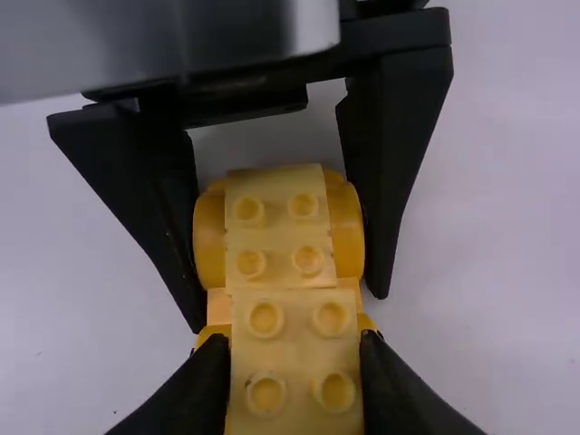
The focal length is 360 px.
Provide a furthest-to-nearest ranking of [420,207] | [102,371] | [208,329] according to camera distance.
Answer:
[420,207]
[102,371]
[208,329]

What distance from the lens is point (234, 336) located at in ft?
0.298

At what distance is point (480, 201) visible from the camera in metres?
0.149

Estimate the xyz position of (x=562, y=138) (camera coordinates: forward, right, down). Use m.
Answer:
(0.159, 0.123, -0.038)

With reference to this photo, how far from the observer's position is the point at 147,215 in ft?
0.327

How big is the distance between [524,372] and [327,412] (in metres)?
0.085

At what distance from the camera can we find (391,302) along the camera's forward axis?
13.5 centimetres

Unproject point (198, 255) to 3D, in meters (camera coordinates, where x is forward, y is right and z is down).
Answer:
(0.111, -0.029, 0.010)

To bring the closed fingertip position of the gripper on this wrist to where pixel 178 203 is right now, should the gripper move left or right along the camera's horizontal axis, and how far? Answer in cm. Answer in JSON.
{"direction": "left", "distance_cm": 3.6}

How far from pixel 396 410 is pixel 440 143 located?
129mm

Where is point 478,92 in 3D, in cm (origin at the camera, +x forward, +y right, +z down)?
(17.0, 9.0, -6.2)

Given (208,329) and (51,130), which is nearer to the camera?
(51,130)

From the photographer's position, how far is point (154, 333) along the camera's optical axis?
0.133 metres

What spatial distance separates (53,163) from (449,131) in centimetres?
18.2

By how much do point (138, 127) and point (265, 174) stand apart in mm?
39

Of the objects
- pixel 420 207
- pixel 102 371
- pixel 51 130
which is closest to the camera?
pixel 51 130

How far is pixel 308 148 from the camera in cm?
16.1

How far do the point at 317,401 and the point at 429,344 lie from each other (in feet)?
0.205

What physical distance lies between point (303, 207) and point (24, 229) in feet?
0.408

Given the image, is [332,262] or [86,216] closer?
[332,262]

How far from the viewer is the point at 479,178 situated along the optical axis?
15.3cm

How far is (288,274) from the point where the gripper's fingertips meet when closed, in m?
0.021

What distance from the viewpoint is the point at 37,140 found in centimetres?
16.6

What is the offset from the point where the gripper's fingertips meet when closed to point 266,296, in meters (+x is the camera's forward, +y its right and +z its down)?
(0.000, -0.007, -0.015)

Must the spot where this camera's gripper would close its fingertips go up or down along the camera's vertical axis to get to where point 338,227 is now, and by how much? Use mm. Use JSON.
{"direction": "up", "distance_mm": 33}

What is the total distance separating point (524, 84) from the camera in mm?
171

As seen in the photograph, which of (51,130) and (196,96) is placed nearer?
(51,130)
